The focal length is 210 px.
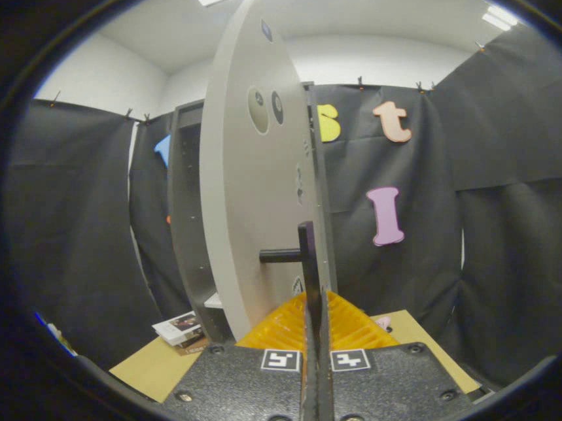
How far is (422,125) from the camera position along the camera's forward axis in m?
0.845

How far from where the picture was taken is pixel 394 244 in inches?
34.34

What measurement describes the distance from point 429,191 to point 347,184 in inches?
16.23

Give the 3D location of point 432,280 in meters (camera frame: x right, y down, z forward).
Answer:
(0.738, 0.407, 0.818)

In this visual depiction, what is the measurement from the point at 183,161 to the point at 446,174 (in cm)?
110.9

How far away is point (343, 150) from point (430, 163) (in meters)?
0.445

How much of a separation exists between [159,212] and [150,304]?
22.98 inches

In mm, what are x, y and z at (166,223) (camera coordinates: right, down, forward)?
(-598, 70, 1000)

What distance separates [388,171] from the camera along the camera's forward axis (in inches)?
34.90

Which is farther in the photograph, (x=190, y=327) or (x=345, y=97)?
(x=345, y=97)

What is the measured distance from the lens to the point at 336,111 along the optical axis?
938mm

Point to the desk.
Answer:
[154,367]

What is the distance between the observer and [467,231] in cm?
73.2

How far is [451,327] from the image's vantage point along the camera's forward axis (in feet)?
2.409

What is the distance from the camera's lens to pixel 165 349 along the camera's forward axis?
606mm

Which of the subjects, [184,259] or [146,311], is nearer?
[184,259]

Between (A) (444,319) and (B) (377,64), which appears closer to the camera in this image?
(A) (444,319)

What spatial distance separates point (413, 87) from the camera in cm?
87.5
